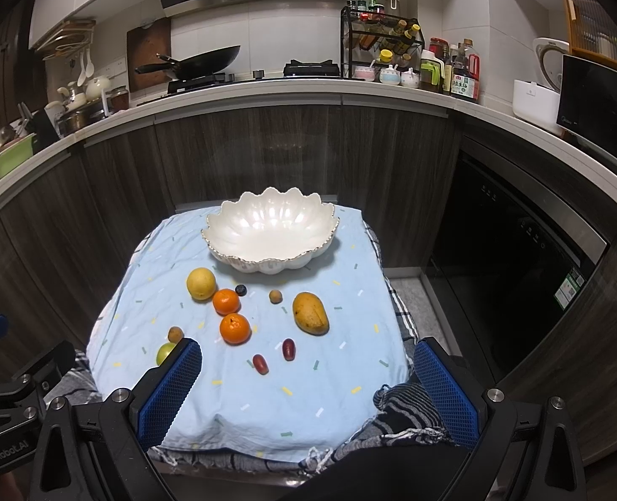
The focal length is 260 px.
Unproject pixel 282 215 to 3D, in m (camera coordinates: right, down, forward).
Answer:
(-0.062, -0.086, 0.632)

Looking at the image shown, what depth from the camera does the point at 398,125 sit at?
2.335 ft

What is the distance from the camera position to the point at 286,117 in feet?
2.278

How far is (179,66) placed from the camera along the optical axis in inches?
27.07

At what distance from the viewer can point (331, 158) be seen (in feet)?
2.569

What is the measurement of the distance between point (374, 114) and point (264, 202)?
0.427m

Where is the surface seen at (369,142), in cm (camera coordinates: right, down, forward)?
(19.0, -33.9, 74.8)

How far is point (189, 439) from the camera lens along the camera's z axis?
250 mm

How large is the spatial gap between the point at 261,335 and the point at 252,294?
9.5cm

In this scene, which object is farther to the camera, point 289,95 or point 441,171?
point 441,171

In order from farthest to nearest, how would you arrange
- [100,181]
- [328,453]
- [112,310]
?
[100,181]
[112,310]
[328,453]

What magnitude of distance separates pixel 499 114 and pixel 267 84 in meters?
0.618

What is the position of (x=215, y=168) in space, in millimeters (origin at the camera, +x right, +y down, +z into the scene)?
(-301, -268, 778)

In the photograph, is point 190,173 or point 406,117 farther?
point 190,173

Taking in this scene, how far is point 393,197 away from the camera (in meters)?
0.873

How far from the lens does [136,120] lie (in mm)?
633

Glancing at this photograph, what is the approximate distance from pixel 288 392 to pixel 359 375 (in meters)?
0.100

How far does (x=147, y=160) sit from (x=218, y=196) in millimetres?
297

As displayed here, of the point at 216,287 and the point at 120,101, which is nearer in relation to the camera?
the point at 216,287

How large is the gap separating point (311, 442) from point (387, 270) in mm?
918

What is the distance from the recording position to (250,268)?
447mm

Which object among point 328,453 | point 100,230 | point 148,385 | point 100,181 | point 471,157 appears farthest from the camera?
point 100,230

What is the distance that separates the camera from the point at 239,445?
26.5cm
